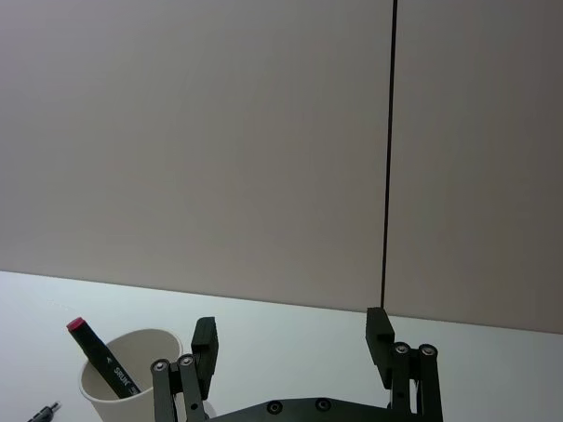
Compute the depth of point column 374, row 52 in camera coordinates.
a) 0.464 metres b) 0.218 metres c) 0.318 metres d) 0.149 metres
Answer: a) 0.464 metres
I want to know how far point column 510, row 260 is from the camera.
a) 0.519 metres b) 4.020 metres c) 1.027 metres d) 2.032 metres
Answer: a) 0.519 metres
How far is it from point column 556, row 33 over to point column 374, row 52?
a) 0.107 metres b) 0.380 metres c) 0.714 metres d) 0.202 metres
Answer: d) 0.202 metres
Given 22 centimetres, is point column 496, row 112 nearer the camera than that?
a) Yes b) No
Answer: b) No
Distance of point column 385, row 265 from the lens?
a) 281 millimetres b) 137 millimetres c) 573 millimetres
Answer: c) 573 millimetres
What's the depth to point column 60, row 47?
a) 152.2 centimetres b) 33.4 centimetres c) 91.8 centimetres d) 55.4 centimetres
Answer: d) 55.4 centimetres
